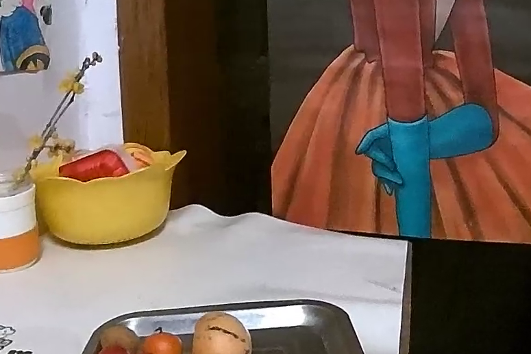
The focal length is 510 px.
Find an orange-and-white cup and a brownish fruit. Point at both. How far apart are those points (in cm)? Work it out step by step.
Orange-and-white cup: pixel (5, 213), depth ~ 53.8 cm
Brownish fruit: pixel (221, 339), depth ~ 33.1 cm
Difference in the image plane ~ 26.0 cm
Depth difference = 53.8 - 33.1 = 20.7 cm
Straight-line distance = sqrt(difference in the image plane**2 + depth difference**2) = sqrt(26.0**2 + 20.7**2) = 33.2 cm
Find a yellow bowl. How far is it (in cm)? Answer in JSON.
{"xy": [103, 209], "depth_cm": 58.9}
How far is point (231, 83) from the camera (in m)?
0.903
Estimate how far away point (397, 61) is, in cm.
80.3
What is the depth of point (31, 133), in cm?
66.1
